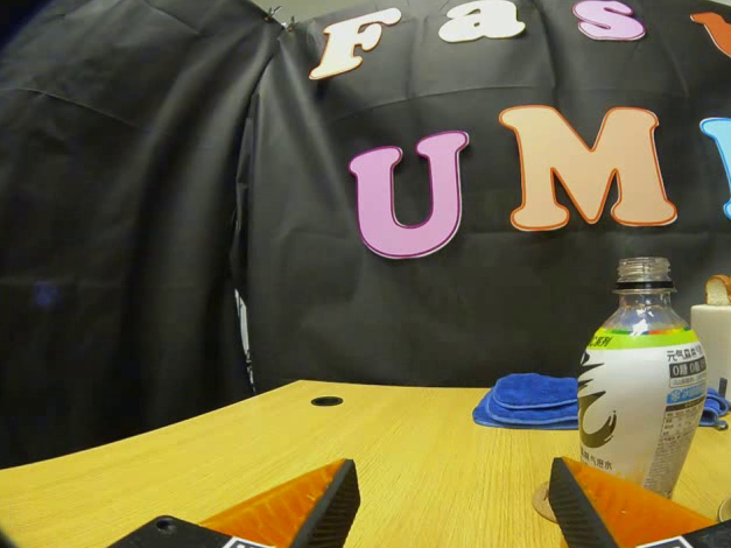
Can you tell me which is farther away, pixel (385, 243) or pixel (320, 517)?
Answer: Pixel (385, 243).
How far off is pixel (710, 204) from whoever took this picture?
Answer: 51 centimeters.
In this picture, how far from the camera is pixel (410, 391)?
Answer: 64 centimeters.
Work out how far pixel (320, 517) is from pixel (476, 299).
Answer: 65 centimeters.
Give the 3D distance separating pixel (358, 44) and pixel (410, 391).
Answer: 109 centimeters.
In terms of distance from the camera, does pixel (476, 299) exceed pixel (358, 44)? (yes/no)
Answer: No.
From where this photo was taken, how far away is pixel (171, 120)?
Answer: 74 centimeters.
